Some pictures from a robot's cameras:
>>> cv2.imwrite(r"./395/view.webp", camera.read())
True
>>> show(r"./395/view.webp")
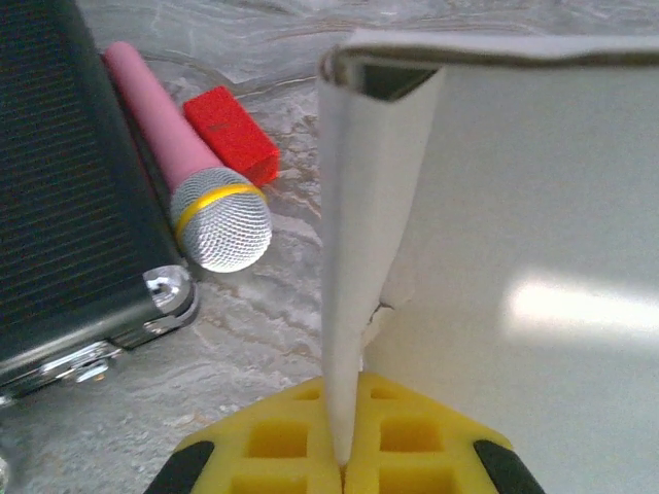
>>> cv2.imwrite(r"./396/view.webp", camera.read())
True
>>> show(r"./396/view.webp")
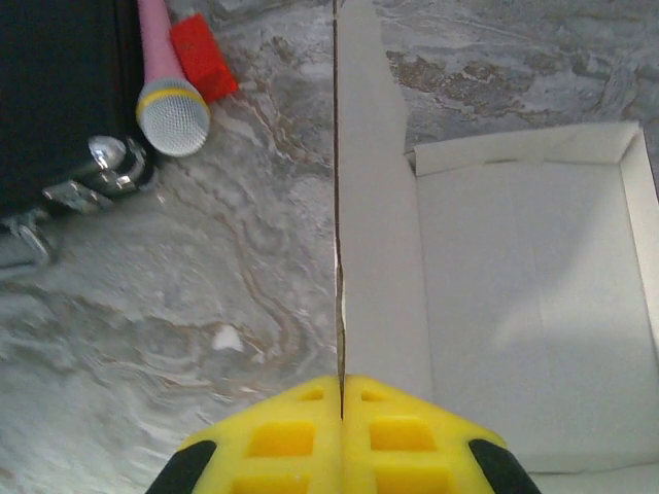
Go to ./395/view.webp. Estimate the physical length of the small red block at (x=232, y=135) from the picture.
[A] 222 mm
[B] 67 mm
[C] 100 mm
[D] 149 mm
B
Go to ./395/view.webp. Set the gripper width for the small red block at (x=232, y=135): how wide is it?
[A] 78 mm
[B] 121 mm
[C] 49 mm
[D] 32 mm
D
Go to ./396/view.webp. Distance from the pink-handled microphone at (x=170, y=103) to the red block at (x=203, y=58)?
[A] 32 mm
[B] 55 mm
B
